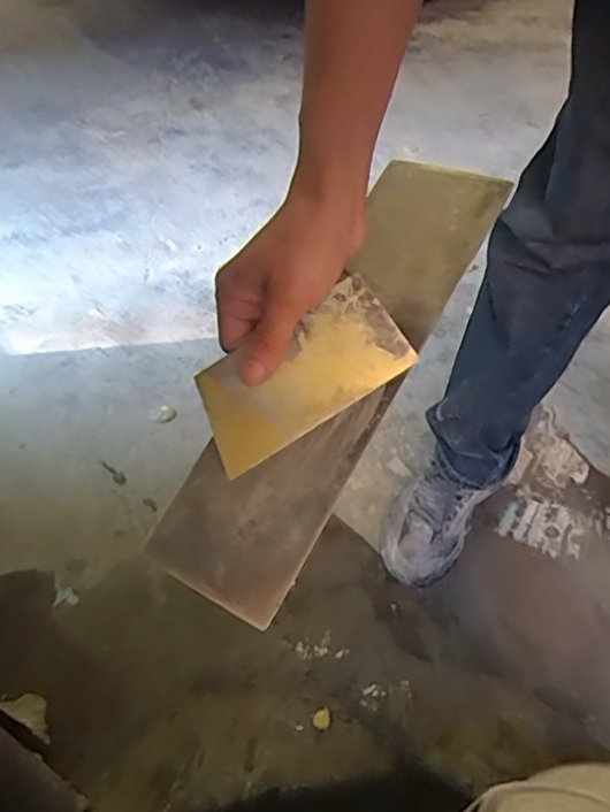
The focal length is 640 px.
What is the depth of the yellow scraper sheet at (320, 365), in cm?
40.9
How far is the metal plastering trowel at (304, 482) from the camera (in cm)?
42.0
